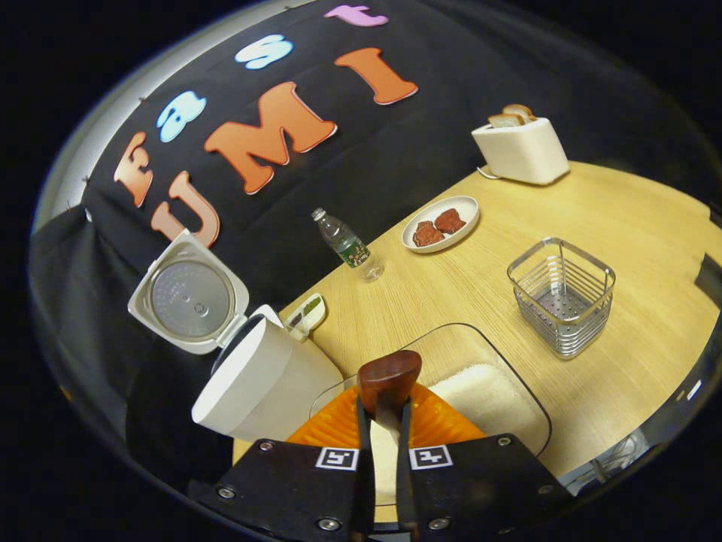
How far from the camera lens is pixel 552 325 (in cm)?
17.0

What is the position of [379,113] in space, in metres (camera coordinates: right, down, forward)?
(0.042, -0.544, 0.578)

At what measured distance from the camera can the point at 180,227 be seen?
0.706 meters

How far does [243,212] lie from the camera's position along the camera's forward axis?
71.6cm

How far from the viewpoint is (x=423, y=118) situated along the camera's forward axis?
1.935 ft

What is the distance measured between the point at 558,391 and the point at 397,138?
0.773m

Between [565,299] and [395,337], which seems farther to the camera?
[395,337]

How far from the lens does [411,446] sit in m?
0.068

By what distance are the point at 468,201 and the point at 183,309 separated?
27.21 inches

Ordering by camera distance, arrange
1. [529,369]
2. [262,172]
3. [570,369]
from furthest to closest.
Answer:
[262,172] → [529,369] → [570,369]

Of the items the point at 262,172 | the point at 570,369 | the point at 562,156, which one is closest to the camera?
the point at 570,369

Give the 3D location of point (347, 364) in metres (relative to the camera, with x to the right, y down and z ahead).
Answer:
(-0.026, 0.180, 0.381)

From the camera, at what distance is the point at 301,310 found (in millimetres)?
665

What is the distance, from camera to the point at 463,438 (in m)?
0.068

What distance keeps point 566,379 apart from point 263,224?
854 millimetres

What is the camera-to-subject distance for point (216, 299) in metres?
0.441

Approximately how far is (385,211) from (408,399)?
72.0 centimetres

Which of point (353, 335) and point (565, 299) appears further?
point (353, 335)

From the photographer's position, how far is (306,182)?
2.257ft

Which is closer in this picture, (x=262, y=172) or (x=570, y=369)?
(x=570, y=369)

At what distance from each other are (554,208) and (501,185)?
22.1 centimetres

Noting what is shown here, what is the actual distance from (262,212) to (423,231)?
52.2 centimetres

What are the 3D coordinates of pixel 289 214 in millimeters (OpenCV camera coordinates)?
(-234, -206, 740)
